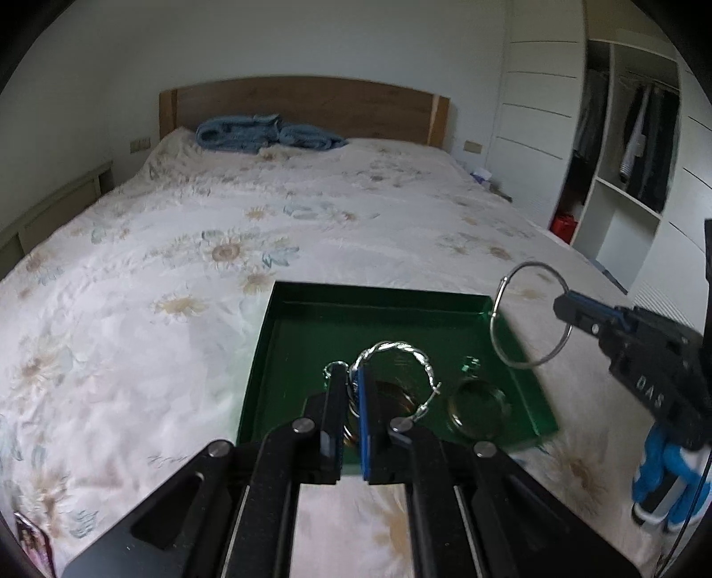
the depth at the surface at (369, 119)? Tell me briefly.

From the viewpoint of this photo, the surface at (369, 119) is 55.6 in away.

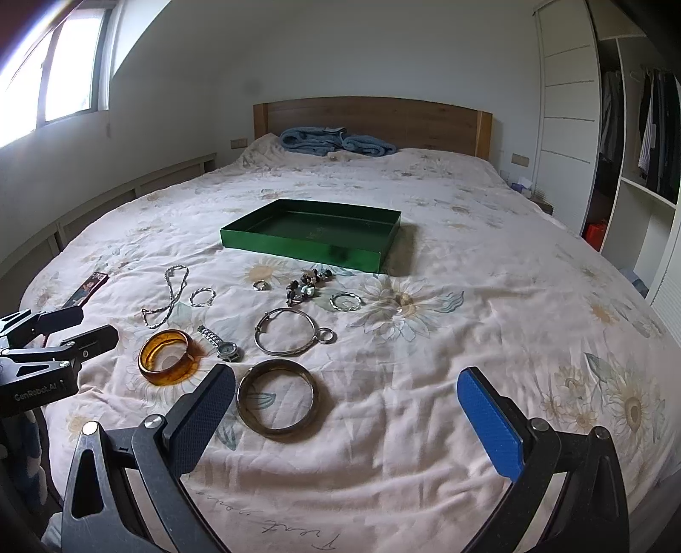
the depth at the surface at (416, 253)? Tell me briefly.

From the viewpoint of this photo, the surface at (416, 253) is 17.1 in away.

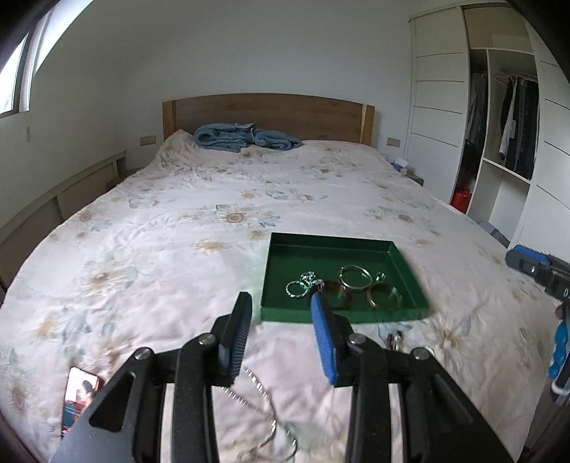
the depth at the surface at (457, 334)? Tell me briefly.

From the viewpoint of this photo, the surface at (457, 334) is 11.1 in away.

